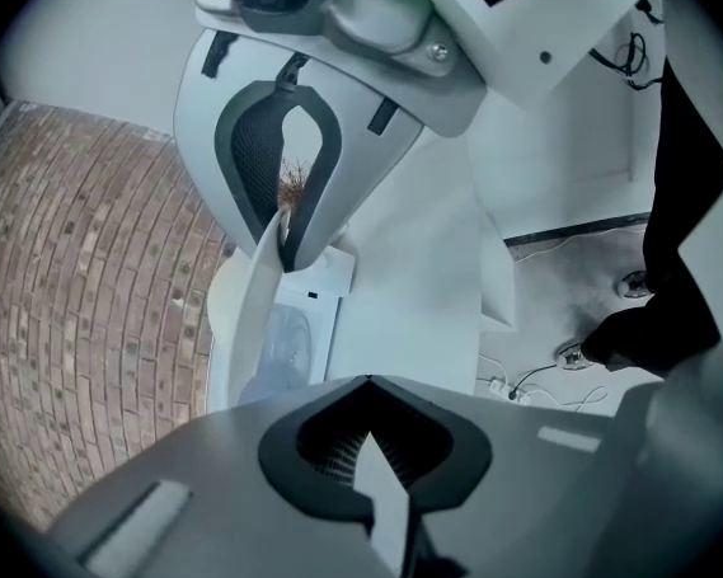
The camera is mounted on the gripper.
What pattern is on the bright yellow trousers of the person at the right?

The trousers are black, not yellow.

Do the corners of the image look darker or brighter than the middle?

Darker

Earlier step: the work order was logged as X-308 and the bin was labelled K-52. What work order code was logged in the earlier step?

X-308

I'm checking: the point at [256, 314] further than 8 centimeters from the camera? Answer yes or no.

yes

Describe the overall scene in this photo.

A wide-angle view looks past grey gripper parts with black-rimmed openings toward a white surface. A brick-patterned area fills the left side, and pale objects sit near the middle. On the right, someone in dark trousers stands on a pale floor with cables and a power strip.

